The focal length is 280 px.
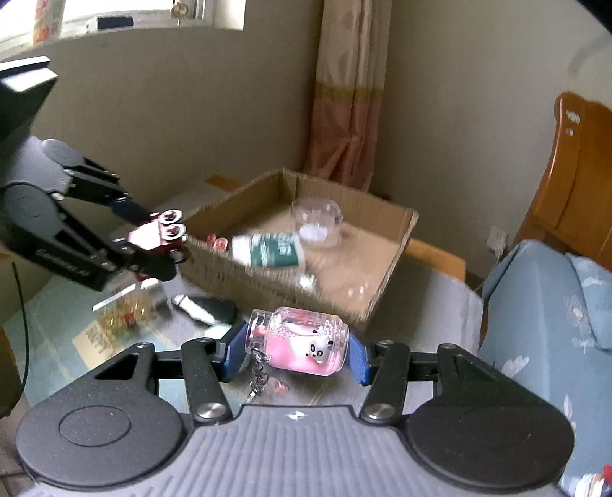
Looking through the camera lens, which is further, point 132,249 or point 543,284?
point 543,284

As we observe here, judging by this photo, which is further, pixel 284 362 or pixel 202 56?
pixel 202 56

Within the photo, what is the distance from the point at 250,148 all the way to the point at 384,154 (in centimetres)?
64.9

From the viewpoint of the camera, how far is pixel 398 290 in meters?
0.381

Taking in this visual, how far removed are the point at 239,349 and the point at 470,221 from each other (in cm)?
126.7

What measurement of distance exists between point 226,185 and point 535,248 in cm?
98.5

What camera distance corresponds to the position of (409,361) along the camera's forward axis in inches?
3.52

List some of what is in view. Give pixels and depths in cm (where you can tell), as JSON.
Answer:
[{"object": "gold trinket", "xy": [122, 312], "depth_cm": 27.5}, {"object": "open cardboard box", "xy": [405, 237]}, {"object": "green-and-white tube", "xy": [271, 250], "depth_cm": 33.2}, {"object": "clear plastic cup", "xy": [317, 220]}, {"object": "small pink bottle keychain", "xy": [301, 342], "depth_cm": 12.5}]

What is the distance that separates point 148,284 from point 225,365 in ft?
0.840

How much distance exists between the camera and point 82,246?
0.125 meters

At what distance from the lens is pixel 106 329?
0.925 feet

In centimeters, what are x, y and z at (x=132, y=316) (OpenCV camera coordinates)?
(-19.2, 6.2, 28.6)

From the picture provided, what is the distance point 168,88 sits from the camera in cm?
44.7

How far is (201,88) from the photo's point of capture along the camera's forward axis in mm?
515

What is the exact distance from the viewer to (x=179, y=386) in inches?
9.89

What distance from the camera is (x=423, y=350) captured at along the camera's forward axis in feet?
1.004

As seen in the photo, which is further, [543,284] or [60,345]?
[543,284]

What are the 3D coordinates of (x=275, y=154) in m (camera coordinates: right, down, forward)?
(-0.077, -0.358, 0.890)
